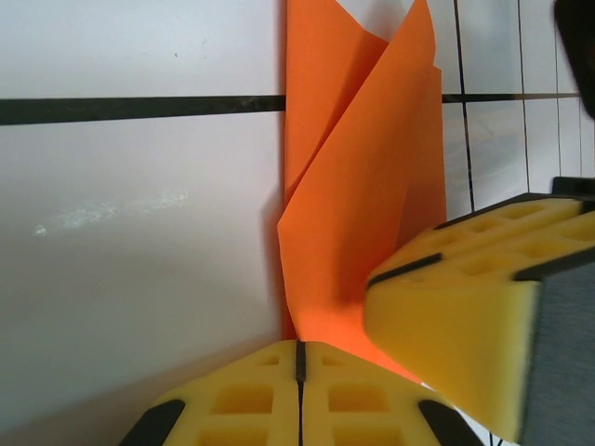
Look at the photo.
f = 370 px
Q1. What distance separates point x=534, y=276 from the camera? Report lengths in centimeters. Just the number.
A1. 7.1

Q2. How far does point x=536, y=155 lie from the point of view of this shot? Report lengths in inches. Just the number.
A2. 10.4

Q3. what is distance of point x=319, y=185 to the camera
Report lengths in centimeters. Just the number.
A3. 10.2

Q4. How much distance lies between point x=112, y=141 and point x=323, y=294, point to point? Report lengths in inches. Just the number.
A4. 2.6

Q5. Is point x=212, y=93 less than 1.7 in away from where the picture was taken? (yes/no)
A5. No

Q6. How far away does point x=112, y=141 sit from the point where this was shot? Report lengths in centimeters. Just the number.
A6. 6.7

